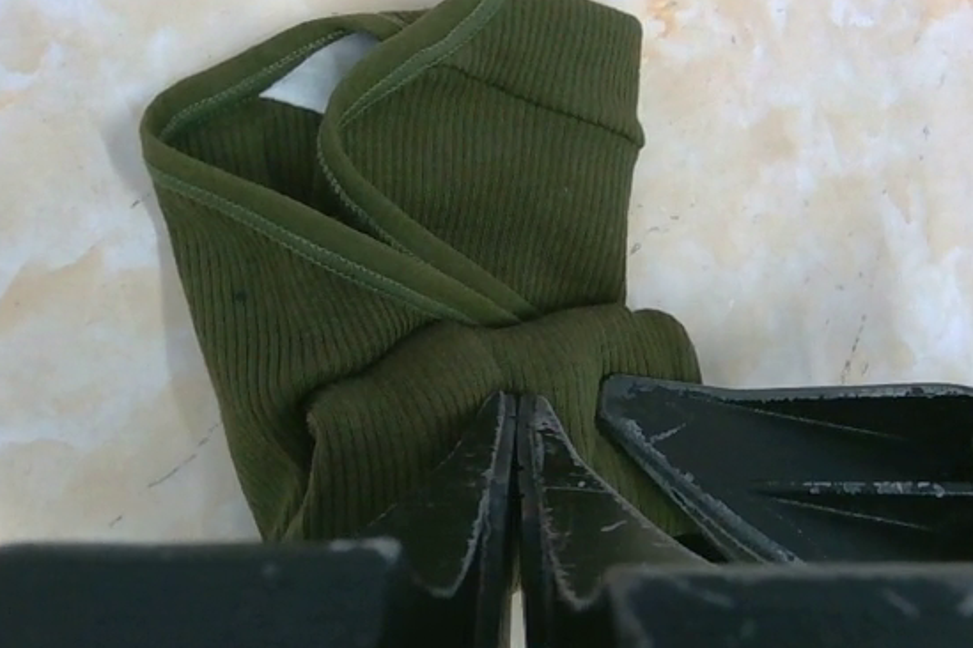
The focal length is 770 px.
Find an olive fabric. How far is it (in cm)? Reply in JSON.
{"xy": [399, 223], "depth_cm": 15.5}
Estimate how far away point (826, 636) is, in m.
0.031
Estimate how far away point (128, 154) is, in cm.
14.2
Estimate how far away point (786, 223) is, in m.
0.216
